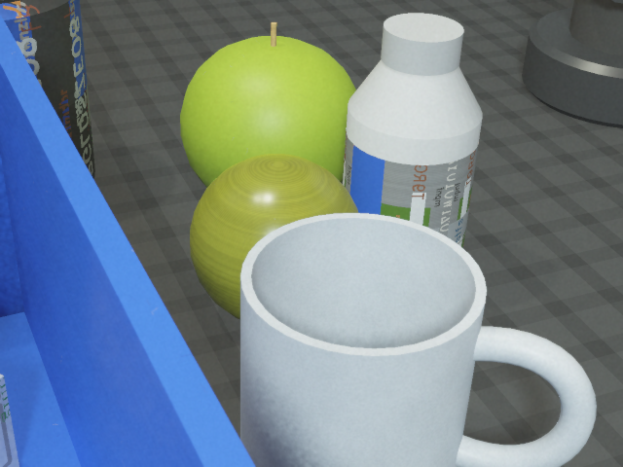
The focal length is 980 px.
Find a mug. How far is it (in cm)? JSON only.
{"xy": [382, 389], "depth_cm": 26.0}
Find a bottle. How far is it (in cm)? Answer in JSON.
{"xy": [415, 128], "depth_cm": 36.0}
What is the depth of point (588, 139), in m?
0.534
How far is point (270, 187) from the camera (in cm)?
34.9
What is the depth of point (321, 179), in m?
0.358
